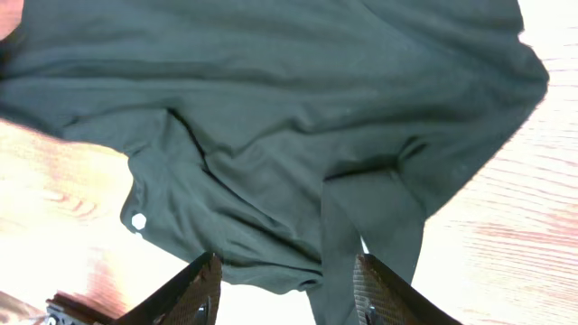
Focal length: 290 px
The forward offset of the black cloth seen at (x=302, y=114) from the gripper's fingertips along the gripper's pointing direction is 0.21 metres.
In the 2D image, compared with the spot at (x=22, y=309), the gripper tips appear higher.
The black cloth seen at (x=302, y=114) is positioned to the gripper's right.
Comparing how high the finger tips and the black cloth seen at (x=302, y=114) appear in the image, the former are lower.
